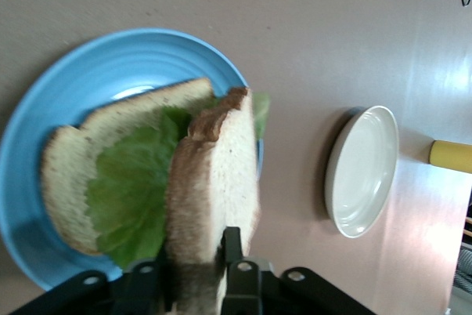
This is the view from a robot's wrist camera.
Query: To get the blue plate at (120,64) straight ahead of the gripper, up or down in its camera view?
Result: Up
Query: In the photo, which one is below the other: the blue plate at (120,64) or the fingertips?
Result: The fingertips
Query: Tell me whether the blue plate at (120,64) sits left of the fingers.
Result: Yes
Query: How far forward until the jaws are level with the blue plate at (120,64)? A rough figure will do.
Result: 0.05 meters
